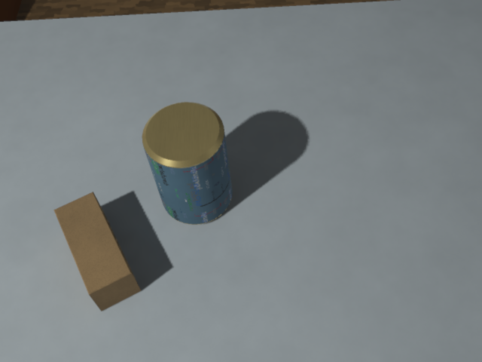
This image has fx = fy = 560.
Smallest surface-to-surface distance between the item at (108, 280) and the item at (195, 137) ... 2.2 in
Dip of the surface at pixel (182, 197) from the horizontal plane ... 90°
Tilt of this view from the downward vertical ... 33°
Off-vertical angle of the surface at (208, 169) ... 0°
